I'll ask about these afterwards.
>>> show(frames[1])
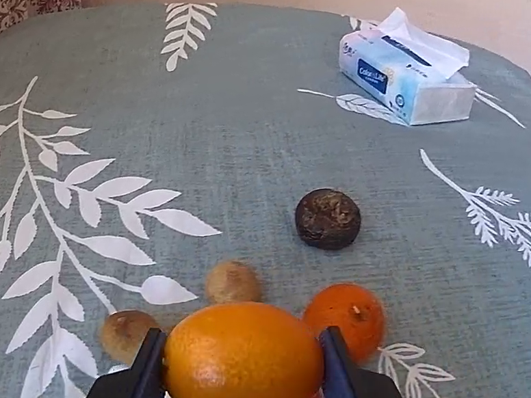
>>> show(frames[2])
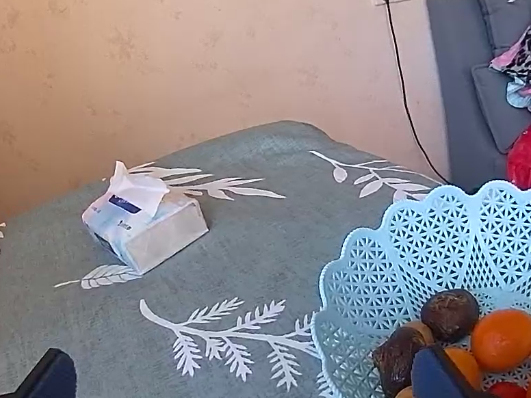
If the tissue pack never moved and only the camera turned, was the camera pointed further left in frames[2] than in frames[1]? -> no
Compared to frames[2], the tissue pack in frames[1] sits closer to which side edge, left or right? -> right
